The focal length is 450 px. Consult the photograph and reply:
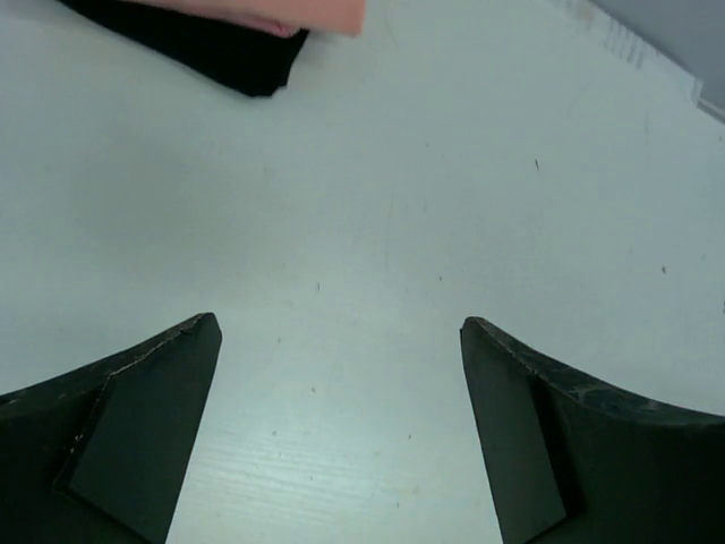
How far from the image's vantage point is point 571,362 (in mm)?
443

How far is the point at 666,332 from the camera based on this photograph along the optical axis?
49.5 cm

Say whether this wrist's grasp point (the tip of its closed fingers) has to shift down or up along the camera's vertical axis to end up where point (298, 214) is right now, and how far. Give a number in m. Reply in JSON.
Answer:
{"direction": "up", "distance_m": 0.066}

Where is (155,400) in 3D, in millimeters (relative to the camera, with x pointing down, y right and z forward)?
(30, -47, 105)

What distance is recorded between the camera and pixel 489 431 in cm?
11.9

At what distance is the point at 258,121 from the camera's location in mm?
350

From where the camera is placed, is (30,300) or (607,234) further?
(607,234)

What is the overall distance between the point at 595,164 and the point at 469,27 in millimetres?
196

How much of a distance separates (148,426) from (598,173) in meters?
0.507

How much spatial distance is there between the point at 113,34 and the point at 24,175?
0.391ft

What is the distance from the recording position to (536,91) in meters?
0.453

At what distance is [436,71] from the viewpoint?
41.2cm

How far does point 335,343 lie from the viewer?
1.177 ft

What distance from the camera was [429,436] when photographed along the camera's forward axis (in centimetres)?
38.2

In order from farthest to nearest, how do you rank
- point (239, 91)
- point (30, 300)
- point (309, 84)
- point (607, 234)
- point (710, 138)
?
1. point (710, 138)
2. point (607, 234)
3. point (309, 84)
4. point (239, 91)
5. point (30, 300)

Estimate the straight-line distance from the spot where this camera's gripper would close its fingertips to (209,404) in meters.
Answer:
0.214

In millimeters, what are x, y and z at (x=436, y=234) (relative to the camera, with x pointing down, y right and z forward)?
(-38, 74, 398)

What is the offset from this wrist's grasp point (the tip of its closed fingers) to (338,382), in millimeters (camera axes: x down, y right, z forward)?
(68, -7, 208)

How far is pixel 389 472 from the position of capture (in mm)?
367

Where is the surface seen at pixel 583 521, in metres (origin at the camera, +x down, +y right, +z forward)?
(0.041, 0.039, 0.074)

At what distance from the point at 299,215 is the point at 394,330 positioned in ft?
0.407

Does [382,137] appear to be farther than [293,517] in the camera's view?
Yes

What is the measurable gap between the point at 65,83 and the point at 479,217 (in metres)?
0.346

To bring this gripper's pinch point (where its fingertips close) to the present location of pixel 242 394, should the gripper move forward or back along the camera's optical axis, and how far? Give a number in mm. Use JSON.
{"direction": "forward", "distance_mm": 181}

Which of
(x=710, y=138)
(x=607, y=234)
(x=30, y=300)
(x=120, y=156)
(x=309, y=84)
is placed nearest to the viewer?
(x=30, y=300)

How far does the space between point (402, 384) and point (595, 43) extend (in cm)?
43.1
